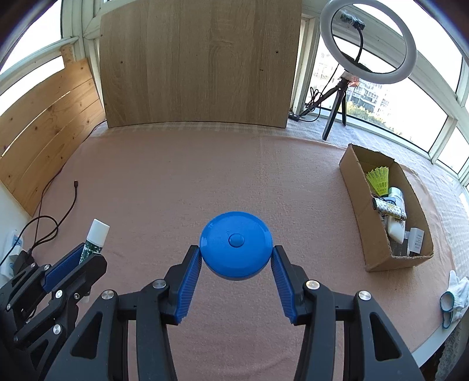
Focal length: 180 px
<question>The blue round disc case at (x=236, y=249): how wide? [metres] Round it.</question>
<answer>0.05m.</answer>
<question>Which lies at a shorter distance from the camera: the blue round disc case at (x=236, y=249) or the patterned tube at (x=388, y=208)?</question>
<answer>The blue round disc case.</answer>
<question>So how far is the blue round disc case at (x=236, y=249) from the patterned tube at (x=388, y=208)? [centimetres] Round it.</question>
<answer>25cm.</answer>
